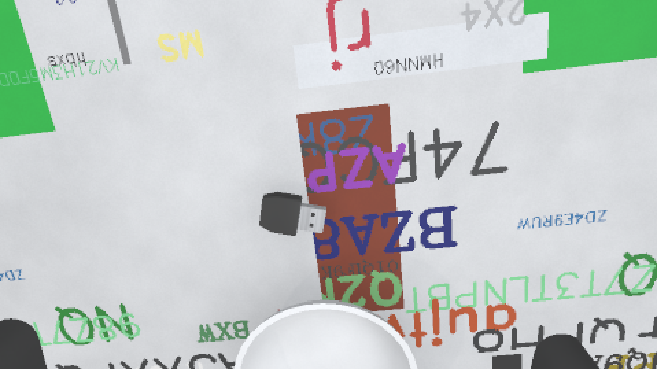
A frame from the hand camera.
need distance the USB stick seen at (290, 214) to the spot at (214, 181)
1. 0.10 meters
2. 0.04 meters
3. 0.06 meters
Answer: 2
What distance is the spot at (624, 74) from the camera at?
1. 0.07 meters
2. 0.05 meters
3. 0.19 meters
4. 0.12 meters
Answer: 3
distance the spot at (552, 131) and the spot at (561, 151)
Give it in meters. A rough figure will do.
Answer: 0.01 meters.
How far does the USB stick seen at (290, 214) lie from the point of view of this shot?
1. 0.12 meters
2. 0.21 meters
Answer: 2
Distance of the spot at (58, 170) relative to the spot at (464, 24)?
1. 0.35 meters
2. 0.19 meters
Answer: 2
